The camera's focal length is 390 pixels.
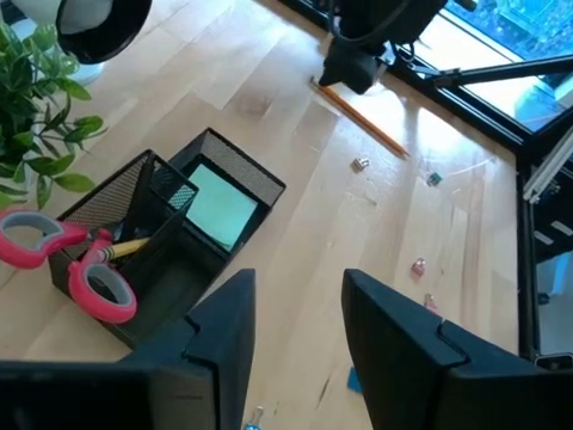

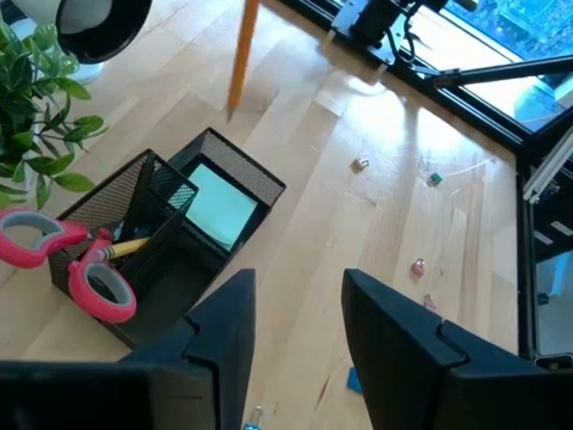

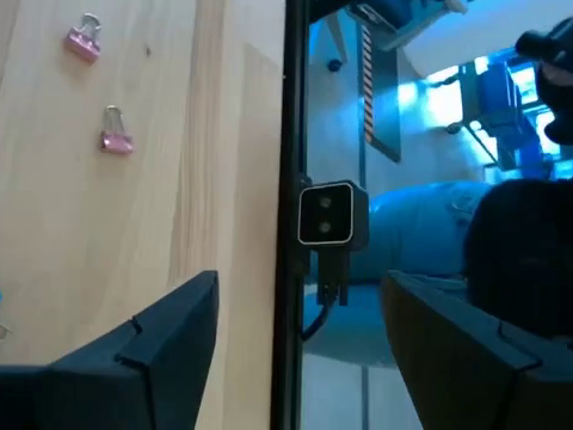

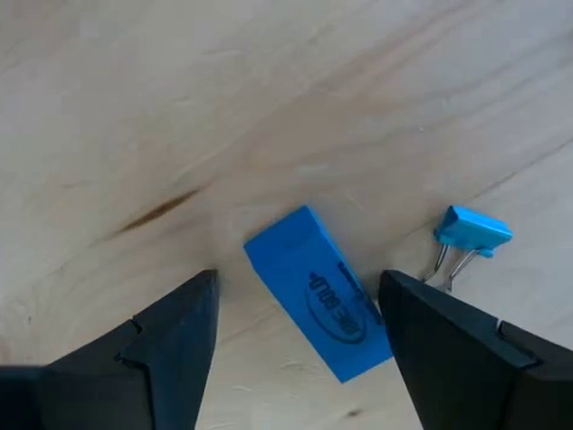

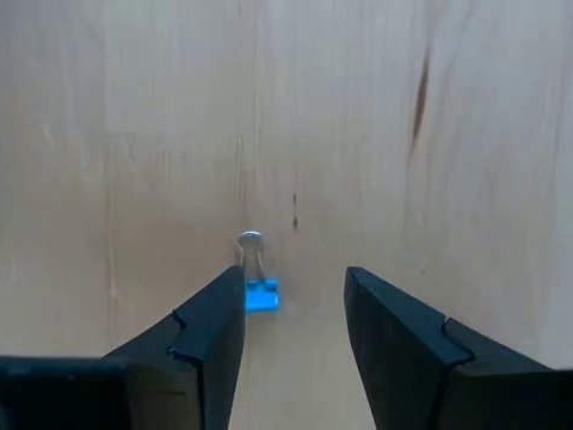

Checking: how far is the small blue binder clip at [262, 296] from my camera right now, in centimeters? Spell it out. twelve centimetres
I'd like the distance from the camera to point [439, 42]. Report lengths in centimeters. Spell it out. twelve centimetres
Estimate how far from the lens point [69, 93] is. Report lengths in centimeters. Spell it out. twelve centimetres
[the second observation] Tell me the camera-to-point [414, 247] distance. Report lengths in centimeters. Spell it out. fifty-two centimetres
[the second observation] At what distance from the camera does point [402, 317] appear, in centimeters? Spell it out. seven centimetres
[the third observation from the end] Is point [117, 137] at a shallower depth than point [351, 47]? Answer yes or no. yes
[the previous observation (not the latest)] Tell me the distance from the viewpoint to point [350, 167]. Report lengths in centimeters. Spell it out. ten centimetres
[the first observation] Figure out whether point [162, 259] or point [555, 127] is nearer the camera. point [162, 259]
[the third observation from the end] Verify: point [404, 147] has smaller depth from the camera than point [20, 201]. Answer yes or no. no
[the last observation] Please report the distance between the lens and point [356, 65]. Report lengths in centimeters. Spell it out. twelve centimetres
